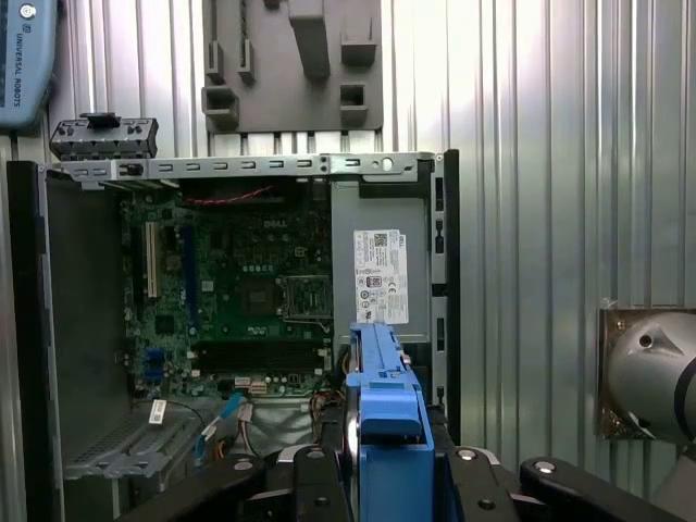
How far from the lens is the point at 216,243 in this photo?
491mm

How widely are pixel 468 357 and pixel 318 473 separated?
43.9 centimetres

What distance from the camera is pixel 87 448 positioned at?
0.409m

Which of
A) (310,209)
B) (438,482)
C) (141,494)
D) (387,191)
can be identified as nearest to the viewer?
(438,482)

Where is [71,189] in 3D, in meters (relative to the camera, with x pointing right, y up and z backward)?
(-0.251, 0.070, -0.387)

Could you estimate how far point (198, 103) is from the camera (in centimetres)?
50.3

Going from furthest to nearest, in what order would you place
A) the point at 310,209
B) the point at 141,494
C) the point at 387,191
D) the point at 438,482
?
the point at 310,209, the point at 141,494, the point at 387,191, the point at 438,482

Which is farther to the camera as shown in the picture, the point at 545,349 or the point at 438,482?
the point at 545,349

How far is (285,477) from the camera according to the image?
10.8 cm

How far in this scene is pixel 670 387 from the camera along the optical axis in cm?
42.7

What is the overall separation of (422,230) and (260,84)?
28.4cm

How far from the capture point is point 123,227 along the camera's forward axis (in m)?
0.492

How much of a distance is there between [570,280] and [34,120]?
2.115 feet

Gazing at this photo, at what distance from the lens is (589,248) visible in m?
0.504

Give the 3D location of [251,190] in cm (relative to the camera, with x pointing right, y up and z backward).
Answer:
(-7.8, 6.1, -34.8)

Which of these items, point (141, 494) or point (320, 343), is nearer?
point (141, 494)

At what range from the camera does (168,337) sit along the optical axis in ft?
1.631

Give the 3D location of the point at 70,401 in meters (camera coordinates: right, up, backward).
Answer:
(-0.254, -0.124, -0.390)

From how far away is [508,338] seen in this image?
1.670ft

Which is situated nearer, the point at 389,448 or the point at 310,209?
the point at 389,448

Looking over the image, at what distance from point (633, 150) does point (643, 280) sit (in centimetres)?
15.3

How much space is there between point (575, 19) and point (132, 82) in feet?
1.721

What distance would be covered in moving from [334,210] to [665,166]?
16.47 inches
